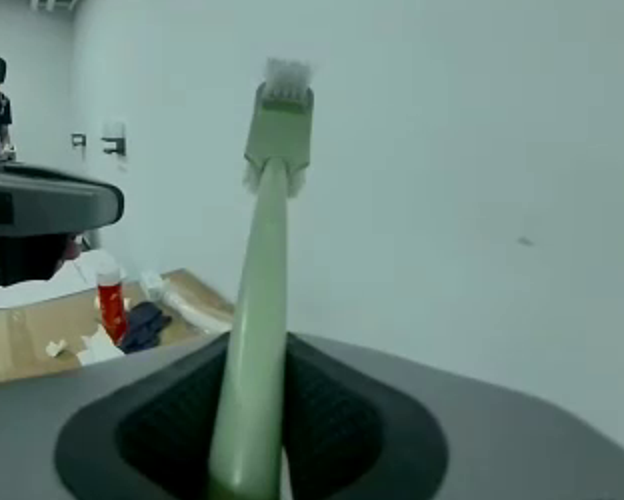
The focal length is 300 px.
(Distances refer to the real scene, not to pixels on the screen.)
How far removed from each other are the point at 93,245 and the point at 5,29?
2.496 metres

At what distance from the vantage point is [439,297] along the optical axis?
1.685 ft

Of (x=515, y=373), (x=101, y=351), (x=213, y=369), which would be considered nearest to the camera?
(x=213, y=369)

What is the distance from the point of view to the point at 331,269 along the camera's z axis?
2.110 feet

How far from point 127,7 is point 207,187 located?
125.1cm

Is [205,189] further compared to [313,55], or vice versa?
[205,189]

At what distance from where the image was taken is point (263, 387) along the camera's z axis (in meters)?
0.090

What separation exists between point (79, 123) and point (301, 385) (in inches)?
114.88

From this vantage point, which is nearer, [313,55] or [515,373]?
[515,373]

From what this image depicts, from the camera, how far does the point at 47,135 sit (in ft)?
7.076

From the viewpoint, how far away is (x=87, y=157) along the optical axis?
1857mm

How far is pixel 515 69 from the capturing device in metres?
0.350

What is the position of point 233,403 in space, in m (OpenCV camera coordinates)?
(-0.022, 0.046, 0.087)

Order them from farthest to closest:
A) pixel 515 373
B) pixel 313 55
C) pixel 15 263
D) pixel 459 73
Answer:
pixel 313 55
pixel 515 373
pixel 459 73
pixel 15 263

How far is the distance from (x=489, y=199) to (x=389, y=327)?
0.292 meters

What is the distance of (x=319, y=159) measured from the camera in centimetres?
59.7

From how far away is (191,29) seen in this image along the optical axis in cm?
77.6

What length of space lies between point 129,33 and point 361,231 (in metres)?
1.525

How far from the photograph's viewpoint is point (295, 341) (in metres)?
0.109

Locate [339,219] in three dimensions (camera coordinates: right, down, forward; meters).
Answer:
(0.054, -0.060, 0.602)

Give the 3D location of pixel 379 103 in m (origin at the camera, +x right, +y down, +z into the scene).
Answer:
(0.126, -0.254, 0.492)

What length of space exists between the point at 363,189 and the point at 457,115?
8.22 inches

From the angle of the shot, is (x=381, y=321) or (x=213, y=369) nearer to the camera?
(x=213, y=369)
